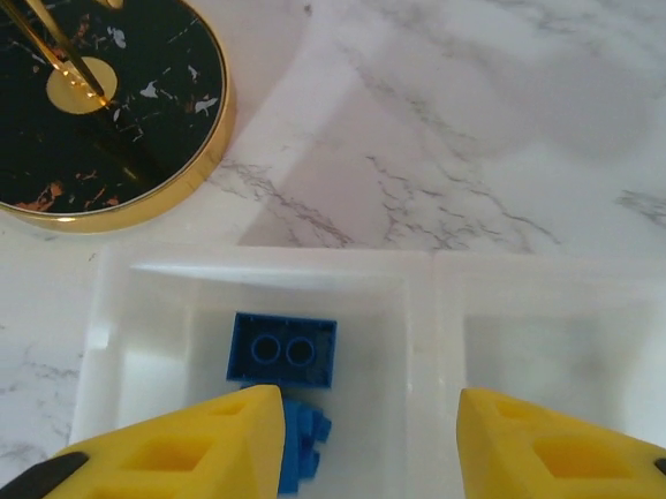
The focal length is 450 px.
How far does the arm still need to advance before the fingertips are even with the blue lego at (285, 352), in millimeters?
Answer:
88 millimeters
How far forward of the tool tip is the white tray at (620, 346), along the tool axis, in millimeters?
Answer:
125 millimeters
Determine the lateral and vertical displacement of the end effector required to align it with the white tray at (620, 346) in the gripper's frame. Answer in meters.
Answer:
right: 0.134 meters, then down: 0.083 meters
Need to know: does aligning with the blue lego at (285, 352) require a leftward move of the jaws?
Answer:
yes
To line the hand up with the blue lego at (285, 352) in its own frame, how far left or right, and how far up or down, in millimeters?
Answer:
left: 39 millimeters, then down: 58 millimeters
